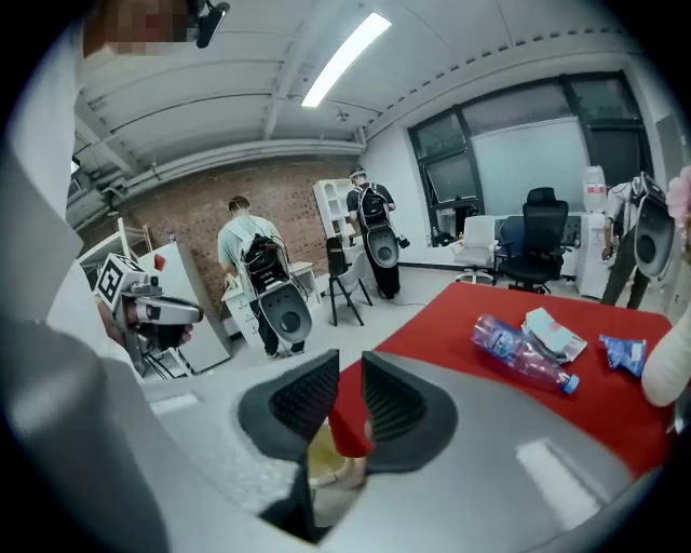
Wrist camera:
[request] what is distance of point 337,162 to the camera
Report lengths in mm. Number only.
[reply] 2782
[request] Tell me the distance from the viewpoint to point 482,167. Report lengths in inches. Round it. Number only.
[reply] 69
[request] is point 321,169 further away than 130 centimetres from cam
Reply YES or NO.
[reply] YES
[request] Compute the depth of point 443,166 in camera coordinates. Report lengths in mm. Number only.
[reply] 2221
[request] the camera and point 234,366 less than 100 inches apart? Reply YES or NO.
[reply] YES
